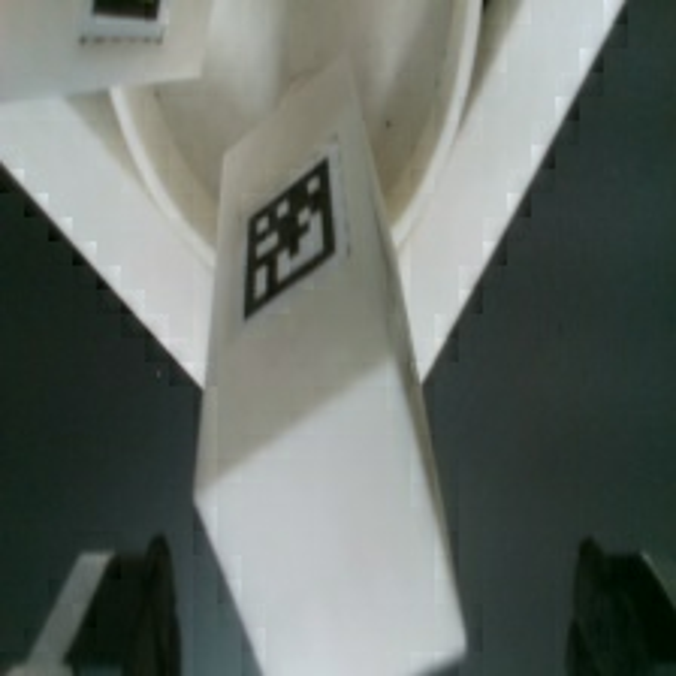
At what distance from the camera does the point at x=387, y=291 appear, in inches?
3.3 in

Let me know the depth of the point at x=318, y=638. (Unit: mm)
88 mm

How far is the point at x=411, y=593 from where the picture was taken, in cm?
8.5 cm

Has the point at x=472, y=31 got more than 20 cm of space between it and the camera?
no

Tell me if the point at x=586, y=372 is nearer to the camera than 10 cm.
no

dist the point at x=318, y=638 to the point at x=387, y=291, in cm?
3.8 cm

